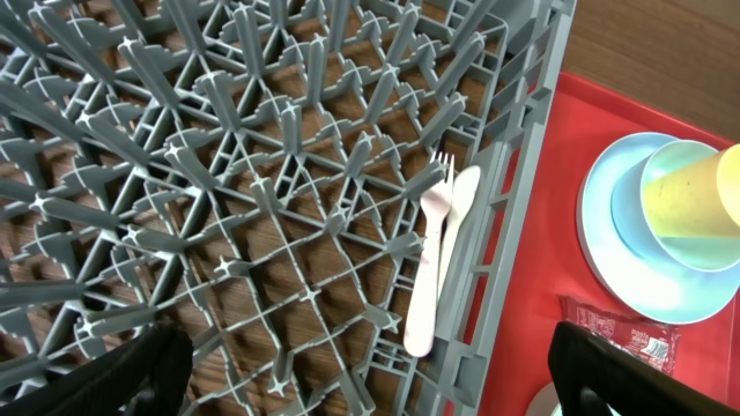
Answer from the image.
(1) Is the white fork at <430, 266> left or right of the robot hand?
Solution: Right.
(2) Suppose you drive the end effector forward by 40 cm. Would you still come up short of the white fork at <430, 266>?
Solution: No.
